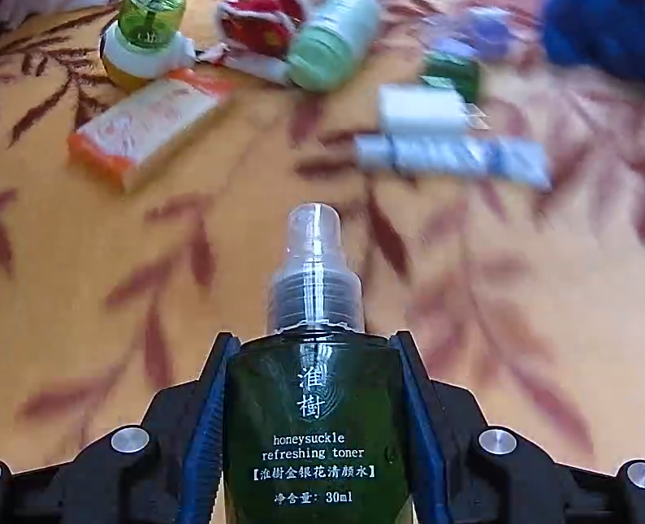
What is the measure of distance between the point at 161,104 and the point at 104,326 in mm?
160

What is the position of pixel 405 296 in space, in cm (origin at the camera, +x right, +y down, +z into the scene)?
(4.3, 1.8, 25.3)

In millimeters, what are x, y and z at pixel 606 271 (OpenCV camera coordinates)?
(163, 8, 255)

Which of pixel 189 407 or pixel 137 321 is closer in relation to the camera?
pixel 189 407

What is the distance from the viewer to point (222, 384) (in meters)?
0.102

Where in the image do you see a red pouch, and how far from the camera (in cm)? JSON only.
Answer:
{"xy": [260, 23], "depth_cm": 33.1}

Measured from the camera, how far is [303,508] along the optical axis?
0.086 metres

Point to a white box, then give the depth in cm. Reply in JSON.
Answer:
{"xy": [421, 107], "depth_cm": 29.7}

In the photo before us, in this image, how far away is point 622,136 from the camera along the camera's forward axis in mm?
308

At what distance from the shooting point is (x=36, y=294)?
0.255 meters

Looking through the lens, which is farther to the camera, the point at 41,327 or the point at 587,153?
the point at 587,153

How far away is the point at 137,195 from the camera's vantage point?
0.289 metres

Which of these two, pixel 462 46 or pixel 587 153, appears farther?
pixel 462 46

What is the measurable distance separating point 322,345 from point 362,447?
2.3 cm

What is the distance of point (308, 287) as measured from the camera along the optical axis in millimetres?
114

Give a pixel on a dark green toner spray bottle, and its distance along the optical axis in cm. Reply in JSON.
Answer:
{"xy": [317, 455], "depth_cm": 8.9}

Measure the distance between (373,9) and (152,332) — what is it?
27.6 cm

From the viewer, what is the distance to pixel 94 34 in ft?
1.311

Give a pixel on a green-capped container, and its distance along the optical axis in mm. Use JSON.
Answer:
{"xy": [147, 32], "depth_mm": 317}

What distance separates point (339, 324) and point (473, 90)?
0.269m

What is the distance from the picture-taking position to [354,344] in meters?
0.104
